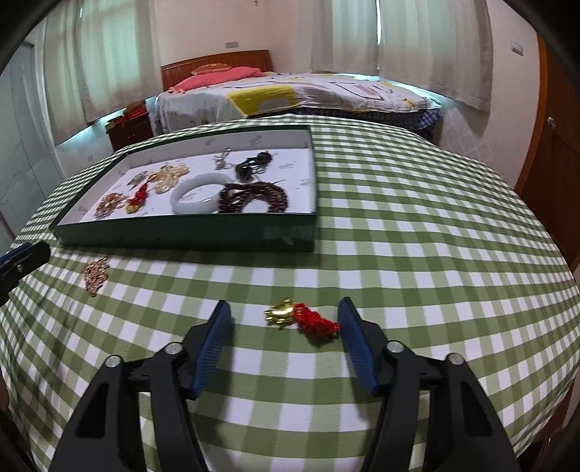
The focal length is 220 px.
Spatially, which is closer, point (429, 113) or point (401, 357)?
point (401, 357)

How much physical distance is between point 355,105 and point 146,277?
0.888 meters

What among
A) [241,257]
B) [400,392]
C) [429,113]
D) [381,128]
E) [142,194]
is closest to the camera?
[400,392]

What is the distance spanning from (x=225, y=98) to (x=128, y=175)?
1.171 ft

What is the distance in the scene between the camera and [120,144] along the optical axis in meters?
1.514

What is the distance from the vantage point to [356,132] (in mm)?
343

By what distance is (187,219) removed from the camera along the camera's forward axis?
0.450ft

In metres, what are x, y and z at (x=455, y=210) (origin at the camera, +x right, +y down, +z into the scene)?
(0.192, -0.044, 0.188)

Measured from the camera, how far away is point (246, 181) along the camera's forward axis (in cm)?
22.9

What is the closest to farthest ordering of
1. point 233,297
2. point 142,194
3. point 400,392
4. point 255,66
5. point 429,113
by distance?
point 400,392 < point 233,297 < point 142,194 < point 429,113 < point 255,66

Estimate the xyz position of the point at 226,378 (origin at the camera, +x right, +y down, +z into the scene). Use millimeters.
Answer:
(-29, 66, 98)

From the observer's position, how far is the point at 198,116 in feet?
2.278

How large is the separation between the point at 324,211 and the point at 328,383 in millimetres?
137

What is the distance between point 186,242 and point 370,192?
6.98 inches

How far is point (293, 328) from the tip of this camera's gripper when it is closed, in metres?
0.015

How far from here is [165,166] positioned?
0.813ft

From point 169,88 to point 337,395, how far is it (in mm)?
2665

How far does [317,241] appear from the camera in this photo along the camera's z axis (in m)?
0.163

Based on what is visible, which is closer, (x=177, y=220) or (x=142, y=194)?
(x=177, y=220)

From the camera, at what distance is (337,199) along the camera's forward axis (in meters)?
0.201

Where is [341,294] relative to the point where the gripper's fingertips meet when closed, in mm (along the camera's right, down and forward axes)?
(35, -9, 2)

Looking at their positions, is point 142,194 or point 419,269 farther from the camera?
point 142,194

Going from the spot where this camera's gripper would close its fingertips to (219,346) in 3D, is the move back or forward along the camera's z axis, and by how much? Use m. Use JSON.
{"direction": "back", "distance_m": 0.036}

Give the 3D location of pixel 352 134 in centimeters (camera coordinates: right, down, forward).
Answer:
(12.2, -20.0, 33.8)

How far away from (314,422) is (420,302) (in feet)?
0.314

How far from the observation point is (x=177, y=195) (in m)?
0.214

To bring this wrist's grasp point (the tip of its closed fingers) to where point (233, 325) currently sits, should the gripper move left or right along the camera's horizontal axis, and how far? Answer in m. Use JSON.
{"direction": "left", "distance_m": 0.029}
